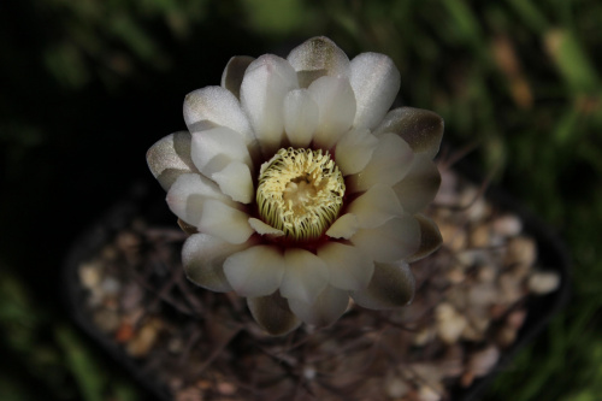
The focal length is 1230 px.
Of the two, the white flower and the small pebble located at <449, 323>, the one nearest the camera is the white flower.
Looking through the camera, the flower center is about 19.7 centimetres away.
The direct distance between the black plant pot located at <161, 218> and the white petal located at <267, 98> works out to 7.7 centimetres.
The distance of the flower center located at <300, 193> from the small pebble located at <449, 323> is about 6.5 centimetres.
The estimated depth of the white petal located at <267, 98> from the camera is 18.6 centimetres.
Taking depth into account, the white flower located at <304, 184> and pixel <11, 182> are 12.1 centimetres apart.
The black plant pot appears at a camera distance of 25.6 centimetres.
Going straight from pixel <472, 115> to pixel <113, 0> covers 9.3 centimetres.
